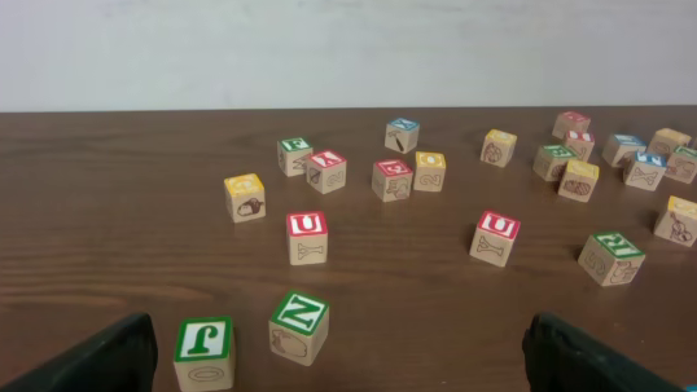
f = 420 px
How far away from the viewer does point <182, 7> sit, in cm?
Somewhere near 51.0 centimetres.
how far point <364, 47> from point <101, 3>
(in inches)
That's roughly 13.1 inches.
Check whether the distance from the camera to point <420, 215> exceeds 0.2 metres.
yep
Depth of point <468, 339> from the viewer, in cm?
Approximately 29.1 centimetres.
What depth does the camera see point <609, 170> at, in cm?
Its depth is about 50.5 centimetres.
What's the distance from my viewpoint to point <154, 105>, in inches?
Estimated at 22.5 inches.
